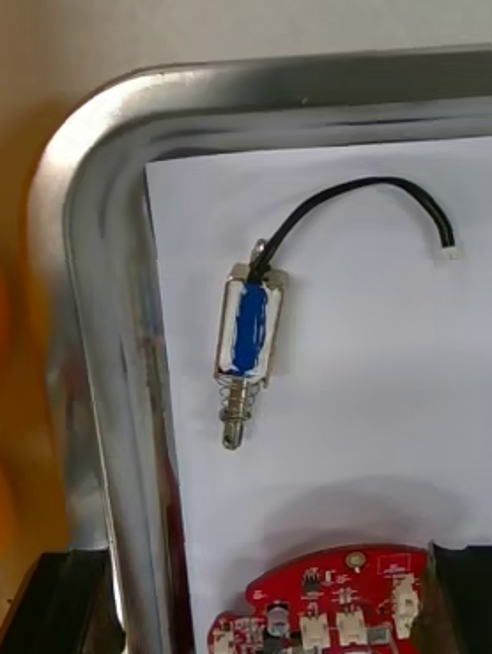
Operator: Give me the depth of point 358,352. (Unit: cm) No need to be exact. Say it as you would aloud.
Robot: twenty-one centimetres
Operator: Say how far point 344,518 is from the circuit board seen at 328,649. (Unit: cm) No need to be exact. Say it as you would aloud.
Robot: four centimetres
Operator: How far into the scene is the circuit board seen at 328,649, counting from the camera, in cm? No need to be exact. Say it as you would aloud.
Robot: twenty-three centimetres
